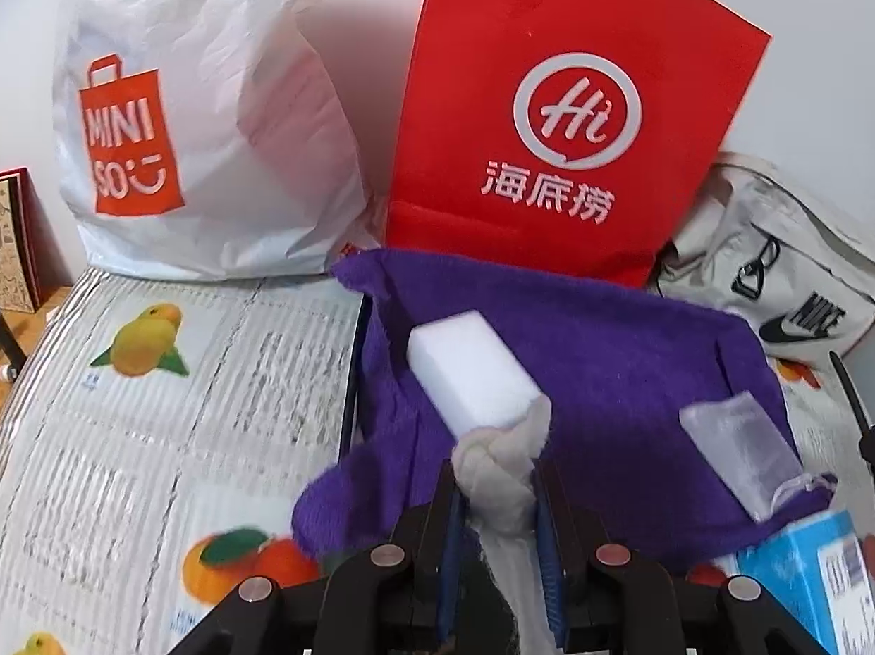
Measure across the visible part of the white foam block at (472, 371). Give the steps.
True span ≈ 5.6 cm
Opposite edges: (429, 399), (508, 348)
Span in the image = √((508 − 429)² + (399 − 348)²) = 94 px
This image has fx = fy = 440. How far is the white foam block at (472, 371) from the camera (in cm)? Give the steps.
Distance from the camera = focal length × true span / span in the image = 440 × 5.6 / 94 = 26.2 cm
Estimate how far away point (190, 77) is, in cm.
13.5
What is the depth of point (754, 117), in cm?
35.2
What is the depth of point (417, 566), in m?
0.073
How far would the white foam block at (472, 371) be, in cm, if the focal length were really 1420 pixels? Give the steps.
Distance from the camera = focal length × true span / span in the image = 1420 × 5.6 / 94 = 84.6 cm
